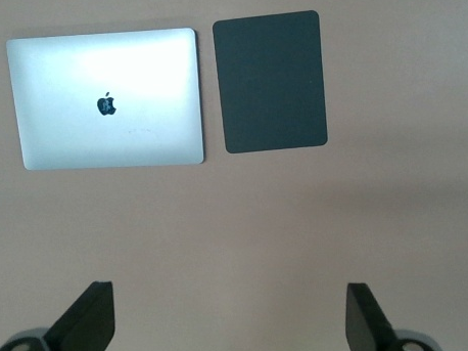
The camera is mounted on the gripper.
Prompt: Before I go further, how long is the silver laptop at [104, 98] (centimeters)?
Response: 30.4 centimetres

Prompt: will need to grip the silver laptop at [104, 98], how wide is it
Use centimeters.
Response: 21.0 centimetres

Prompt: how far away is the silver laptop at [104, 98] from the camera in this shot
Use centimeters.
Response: 63.2 centimetres

